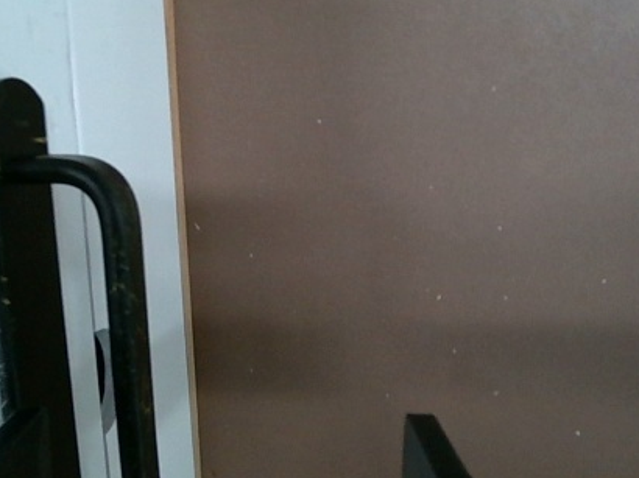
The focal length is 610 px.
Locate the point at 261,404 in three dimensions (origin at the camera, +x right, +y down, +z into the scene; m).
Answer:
(-0.033, 0.092, 0.339)

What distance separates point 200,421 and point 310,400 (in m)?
0.07

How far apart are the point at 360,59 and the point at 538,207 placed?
11.3cm

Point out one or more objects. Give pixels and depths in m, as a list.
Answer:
- handle (123, 355): 0.157 m

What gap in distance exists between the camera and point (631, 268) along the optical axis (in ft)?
1.01

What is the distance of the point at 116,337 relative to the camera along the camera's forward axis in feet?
0.51

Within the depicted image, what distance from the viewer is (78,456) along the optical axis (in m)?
0.18

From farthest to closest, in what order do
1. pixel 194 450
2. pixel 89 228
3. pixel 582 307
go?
pixel 194 450, pixel 582 307, pixel 89 228

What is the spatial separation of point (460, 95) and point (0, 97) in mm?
215

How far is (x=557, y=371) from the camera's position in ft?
1.05

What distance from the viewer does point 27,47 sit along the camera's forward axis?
0.17 m

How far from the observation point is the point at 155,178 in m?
0.28

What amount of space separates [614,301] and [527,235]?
5.3 centimetres

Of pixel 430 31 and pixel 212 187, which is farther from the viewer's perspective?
pixel 212 187

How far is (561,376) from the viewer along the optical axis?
321 millimetres

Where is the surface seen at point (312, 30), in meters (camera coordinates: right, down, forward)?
(-0.004, -0.104, 0.297)

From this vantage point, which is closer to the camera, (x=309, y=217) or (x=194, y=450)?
(x=309, y=217)

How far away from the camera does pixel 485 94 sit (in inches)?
11.67
